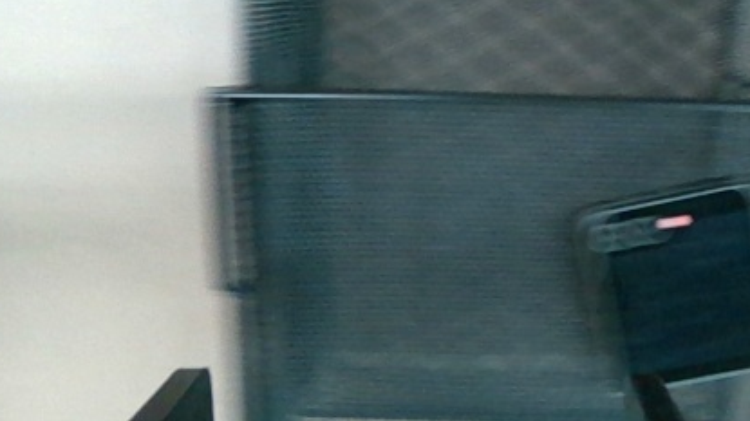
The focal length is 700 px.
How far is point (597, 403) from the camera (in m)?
0.424
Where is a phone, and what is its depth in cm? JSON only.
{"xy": [673, 259], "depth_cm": 29.0}
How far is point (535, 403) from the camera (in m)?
0.420
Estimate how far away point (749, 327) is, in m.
0.293
